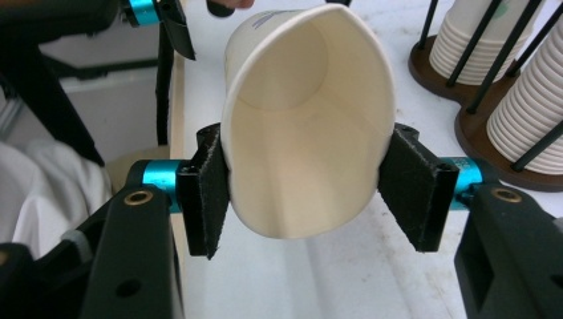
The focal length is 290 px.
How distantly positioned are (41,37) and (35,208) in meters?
0.22

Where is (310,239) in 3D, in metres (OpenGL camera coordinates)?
(0.021, -0.059, -0.211)

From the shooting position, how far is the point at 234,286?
19.5 centimetres

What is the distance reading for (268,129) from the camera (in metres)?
0.15

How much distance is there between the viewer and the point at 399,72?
31.8 centimetres

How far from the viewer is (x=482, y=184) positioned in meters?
0.08

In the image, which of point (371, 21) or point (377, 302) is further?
point (371, 21)

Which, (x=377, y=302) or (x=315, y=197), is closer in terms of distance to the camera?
(x=315, y=197)

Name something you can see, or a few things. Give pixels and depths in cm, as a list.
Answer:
- cup [306, 133]: 15.1 cm

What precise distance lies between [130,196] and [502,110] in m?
0.27

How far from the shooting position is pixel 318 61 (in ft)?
0.47

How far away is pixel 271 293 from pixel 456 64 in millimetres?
265

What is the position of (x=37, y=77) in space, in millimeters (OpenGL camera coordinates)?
(-331, 111, -390)

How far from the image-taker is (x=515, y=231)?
61 millimetres

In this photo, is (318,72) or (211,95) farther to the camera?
(211,95)

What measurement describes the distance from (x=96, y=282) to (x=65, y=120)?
0.51 metres

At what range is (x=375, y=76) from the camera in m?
0.10

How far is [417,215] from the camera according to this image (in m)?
0.09
